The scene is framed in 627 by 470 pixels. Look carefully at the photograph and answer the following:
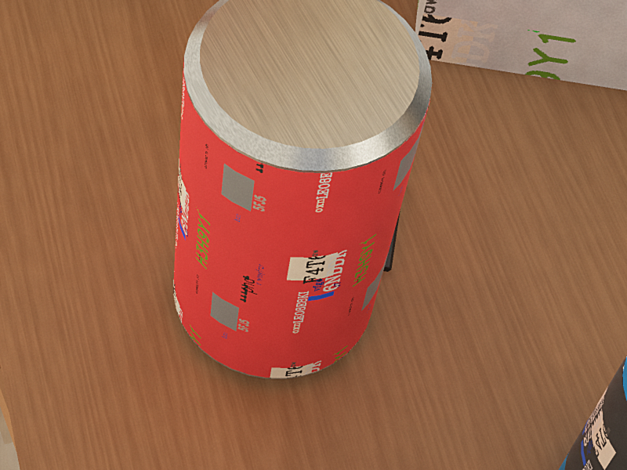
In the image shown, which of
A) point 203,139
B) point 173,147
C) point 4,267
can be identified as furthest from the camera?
point 173,147

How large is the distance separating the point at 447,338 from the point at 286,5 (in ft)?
0.465

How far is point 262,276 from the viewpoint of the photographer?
0.409 m

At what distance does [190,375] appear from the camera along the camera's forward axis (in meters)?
0.462

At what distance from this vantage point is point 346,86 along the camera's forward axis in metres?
0.376

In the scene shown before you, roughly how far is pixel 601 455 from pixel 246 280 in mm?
112

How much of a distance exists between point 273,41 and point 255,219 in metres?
0.047

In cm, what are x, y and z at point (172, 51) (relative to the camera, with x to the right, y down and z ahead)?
(-5.2, -6.8, 53.4)

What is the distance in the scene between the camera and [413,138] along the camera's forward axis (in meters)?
0.379

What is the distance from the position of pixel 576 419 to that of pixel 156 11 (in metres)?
0.217

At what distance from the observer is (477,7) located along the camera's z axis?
20.37 inches

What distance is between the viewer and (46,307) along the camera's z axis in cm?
47.0

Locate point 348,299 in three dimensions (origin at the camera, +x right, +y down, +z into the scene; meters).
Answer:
(0.010, 0.019, 0.430)

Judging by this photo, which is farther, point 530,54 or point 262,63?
point 530,54

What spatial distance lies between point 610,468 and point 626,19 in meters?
0.182

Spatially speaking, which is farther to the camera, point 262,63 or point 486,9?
point 486,9

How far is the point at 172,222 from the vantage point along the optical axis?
49.3cm

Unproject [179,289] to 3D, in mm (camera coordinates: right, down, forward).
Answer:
(-42, 17, 456)

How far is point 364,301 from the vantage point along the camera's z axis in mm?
443

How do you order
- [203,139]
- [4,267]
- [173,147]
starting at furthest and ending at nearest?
[173,147]
[4,267]
[203,139]

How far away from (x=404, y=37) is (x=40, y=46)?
0.620 ft

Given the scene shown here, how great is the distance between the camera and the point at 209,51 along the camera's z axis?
37.7 cm

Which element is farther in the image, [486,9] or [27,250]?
[486,9]
